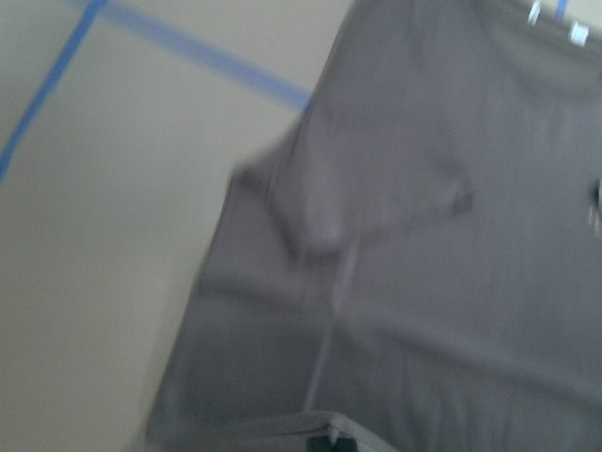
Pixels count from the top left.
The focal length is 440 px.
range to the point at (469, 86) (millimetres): 418
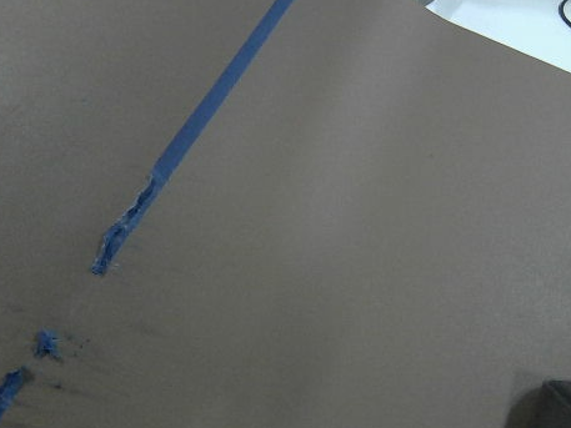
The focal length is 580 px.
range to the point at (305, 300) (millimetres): 266
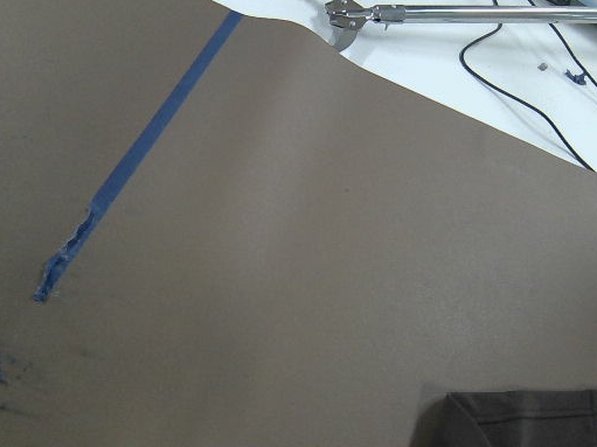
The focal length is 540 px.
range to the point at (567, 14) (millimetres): 658
